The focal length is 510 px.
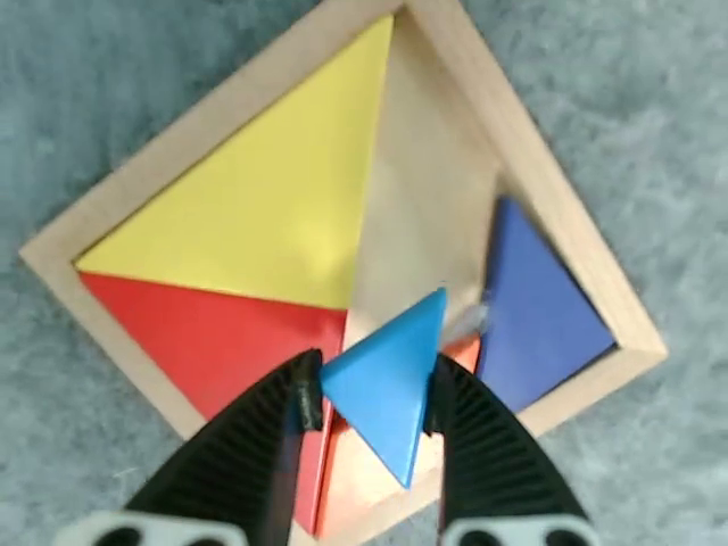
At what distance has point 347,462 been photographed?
143 millimetres

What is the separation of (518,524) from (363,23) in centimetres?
10.4

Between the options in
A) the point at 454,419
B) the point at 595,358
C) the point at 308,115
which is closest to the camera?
the point at 454,419

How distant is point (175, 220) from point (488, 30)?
8.8 cm

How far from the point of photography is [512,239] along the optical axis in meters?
0.127

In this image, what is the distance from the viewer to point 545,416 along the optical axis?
14.3cm

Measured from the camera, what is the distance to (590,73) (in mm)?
126

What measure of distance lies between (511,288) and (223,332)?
0.074 metres

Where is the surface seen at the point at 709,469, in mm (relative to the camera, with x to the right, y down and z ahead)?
(100, 59, 154)

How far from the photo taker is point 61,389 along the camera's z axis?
0.477 ft

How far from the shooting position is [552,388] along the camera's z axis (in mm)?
139

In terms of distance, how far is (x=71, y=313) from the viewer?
0.459 feet

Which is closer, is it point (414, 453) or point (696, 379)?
point (414, 453)

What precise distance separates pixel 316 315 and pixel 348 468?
0.152ft

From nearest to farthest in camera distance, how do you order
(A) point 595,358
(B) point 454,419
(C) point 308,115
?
(B) point 454,419
(C) point 308,115
(A) point 595,358

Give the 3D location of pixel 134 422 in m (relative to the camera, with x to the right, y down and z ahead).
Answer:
(-0.070, 0.043, 0.148)

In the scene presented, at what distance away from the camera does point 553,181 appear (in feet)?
0.409

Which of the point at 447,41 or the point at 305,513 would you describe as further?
the point at 305,513

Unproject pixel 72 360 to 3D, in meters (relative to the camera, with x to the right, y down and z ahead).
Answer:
(-0.085, 0.024, 0.143)

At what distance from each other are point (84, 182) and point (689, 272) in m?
0.161

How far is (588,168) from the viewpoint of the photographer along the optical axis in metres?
0.132

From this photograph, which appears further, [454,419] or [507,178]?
[507,178]
